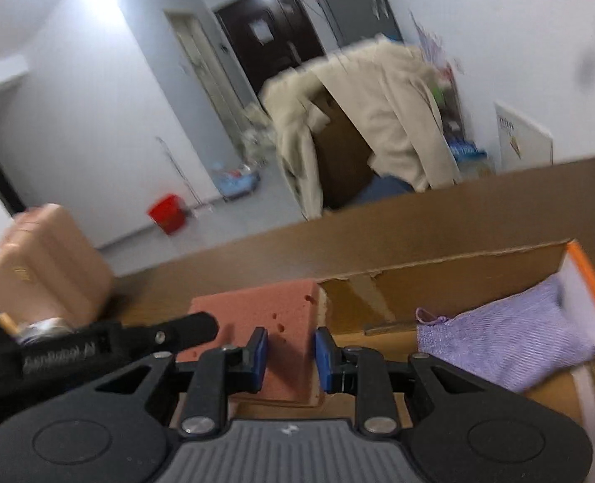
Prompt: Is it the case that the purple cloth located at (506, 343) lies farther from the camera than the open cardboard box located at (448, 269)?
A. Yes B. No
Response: B

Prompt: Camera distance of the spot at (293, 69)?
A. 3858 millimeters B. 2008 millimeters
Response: A

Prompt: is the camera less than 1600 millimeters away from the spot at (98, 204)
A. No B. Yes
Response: A

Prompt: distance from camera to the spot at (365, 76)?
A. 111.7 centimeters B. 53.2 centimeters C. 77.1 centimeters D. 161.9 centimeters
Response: C

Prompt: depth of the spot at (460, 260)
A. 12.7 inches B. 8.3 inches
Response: B

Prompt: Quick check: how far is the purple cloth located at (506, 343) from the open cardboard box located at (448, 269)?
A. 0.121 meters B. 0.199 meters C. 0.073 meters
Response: C

